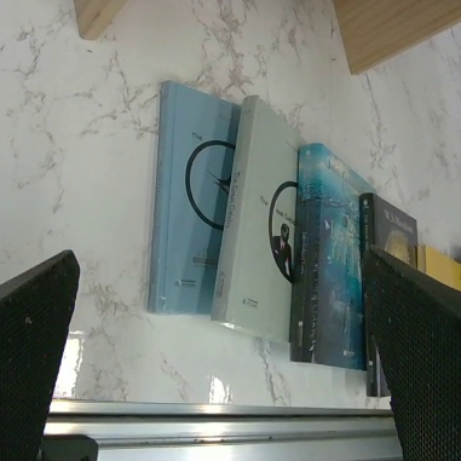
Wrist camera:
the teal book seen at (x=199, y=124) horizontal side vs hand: left
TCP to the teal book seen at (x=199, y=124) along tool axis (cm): 27.0
